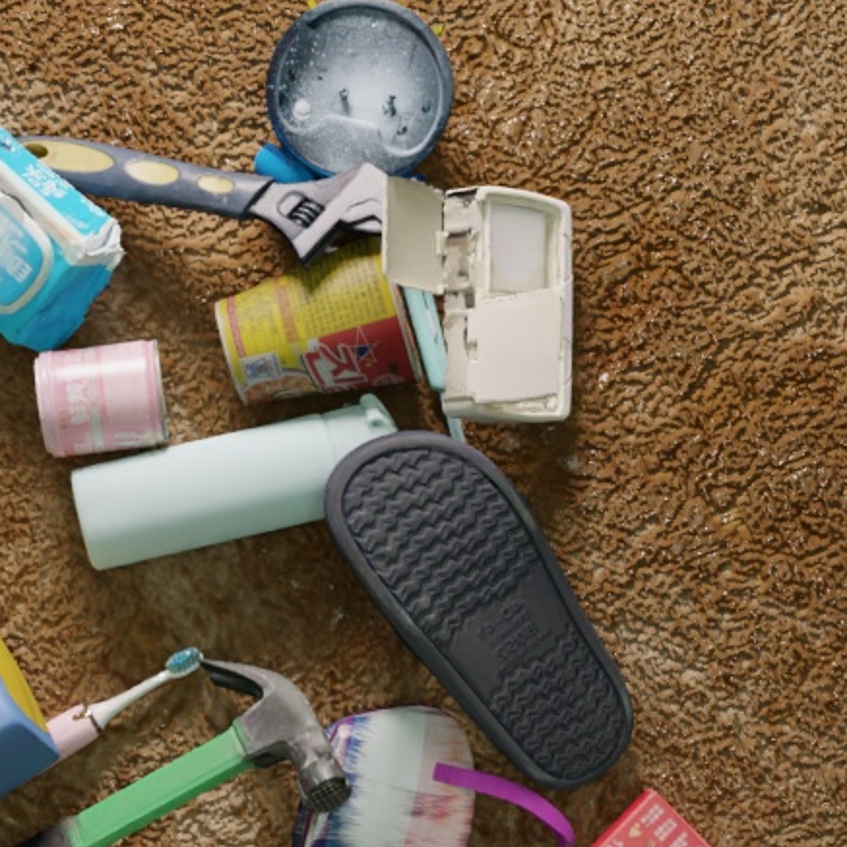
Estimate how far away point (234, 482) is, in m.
1.075
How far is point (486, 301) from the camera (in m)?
1.008
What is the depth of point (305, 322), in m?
1.053
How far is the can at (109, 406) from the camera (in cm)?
110.7
